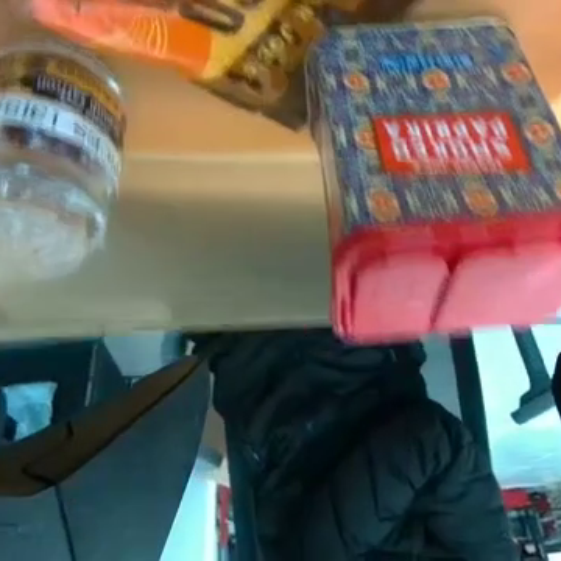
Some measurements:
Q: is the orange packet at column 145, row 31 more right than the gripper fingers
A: No.
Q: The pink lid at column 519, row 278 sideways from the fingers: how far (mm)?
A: right: 34
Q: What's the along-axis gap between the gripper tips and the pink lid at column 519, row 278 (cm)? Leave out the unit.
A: 1.8
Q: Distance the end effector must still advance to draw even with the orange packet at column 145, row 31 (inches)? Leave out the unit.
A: 2.3
